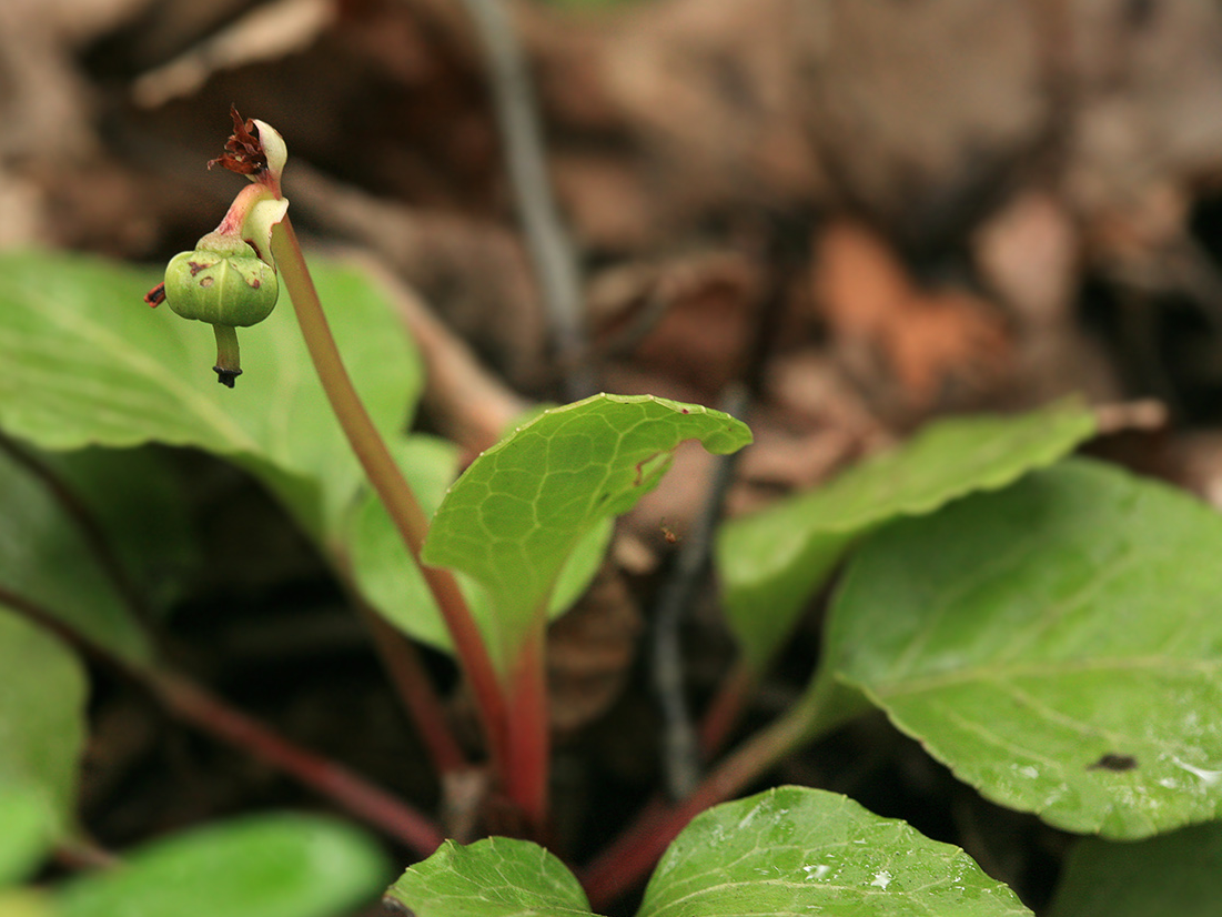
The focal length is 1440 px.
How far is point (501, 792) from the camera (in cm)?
9.2
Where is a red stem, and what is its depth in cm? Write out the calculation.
Position in the image: (393, 489)
Opposite edges: (276, 228), (504, 764)
Size in pixels = √((504 − 276)² + (764 − 228)²) = 582 px
Physical size ≈ 3.2 cm
Depth = focal length × physical size / size in pixels = 1440 × 3.2 / 582 = 7.9 cm
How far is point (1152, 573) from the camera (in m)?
0.090
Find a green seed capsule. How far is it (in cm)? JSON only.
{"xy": [220, 282], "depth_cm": 6.5}
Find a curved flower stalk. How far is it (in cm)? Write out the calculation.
Position in the image: (246, 298)
Opposite edges: (215, 161), (538, 826)
Size in pixels = √((538 − 215)² + (826 − 161)²) = 739 px
Physical size ≈ 3.6 cm
Depth = focal length × physical size / size in pixels = 1440 × 3.6 / 739 = 7.0 cm
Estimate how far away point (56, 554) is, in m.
0.115
